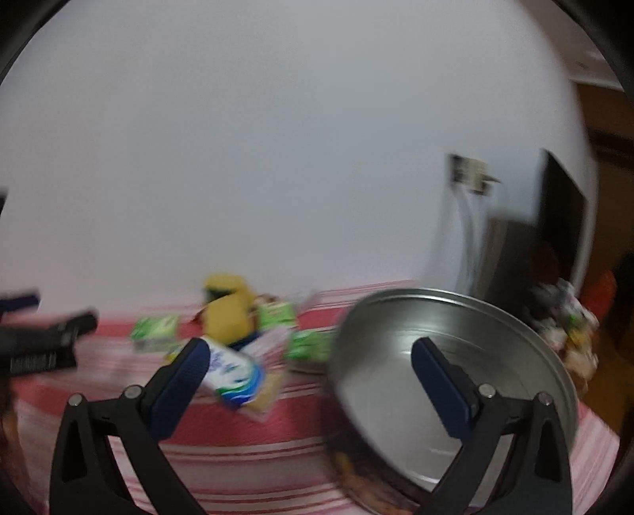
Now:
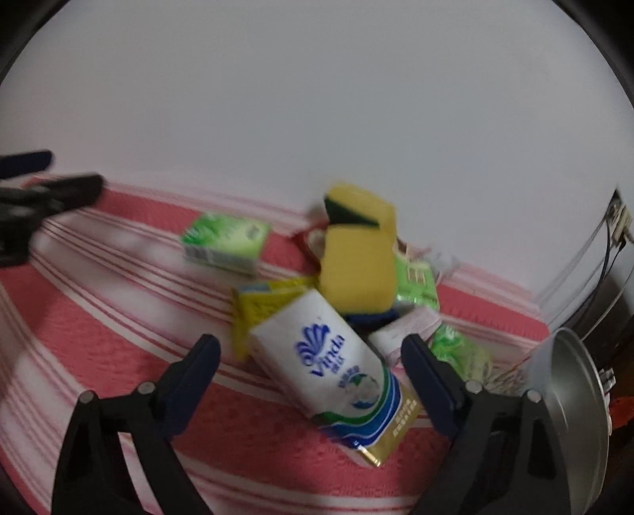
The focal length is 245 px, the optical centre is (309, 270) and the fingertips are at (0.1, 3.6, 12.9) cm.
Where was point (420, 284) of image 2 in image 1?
[279, 315]
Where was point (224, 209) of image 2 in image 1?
[150, 315]
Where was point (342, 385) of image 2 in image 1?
[224, 373]
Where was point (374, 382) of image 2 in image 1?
[245, 368]
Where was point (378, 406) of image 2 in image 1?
[251, 379]
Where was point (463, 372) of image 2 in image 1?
[317, 351]
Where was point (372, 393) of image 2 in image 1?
[245, 373]
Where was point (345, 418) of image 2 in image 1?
[231, 388]
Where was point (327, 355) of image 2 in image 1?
[214, 361]
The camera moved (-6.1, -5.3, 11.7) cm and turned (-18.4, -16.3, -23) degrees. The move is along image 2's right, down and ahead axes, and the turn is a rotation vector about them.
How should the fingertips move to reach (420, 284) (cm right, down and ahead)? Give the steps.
In image 1: (279, 315)
Lens distortion: too large to triangulate
Depth ≈ 22.4 cm
Right of the camera ≈ 11.0 cm
Down from the camera ≈ 1.4 cm
Offset = (right, down, depth) - fingertips = (11.0, 1.4, 22.4) - (0.1, 3.6, 12.9) = (10.9, -2.2, 9.5) cm
Between the fingers? no
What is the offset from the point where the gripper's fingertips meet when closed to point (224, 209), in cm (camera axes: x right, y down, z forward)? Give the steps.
In image 1: (150, 315)
Lens distortion: too large to triangulate
Depth ≈ 29.8 cm
Right of the camera ≈ -11.0 cm
Down from the camera ≈ -7.9 cm
Offset = (right, down, depth) - fingertips = (-11.0, -7.9, 29.8) - (0.1, 3.6, 12.9) = (-11.1, -11.5, 16.9) cm
Between the fingers? no
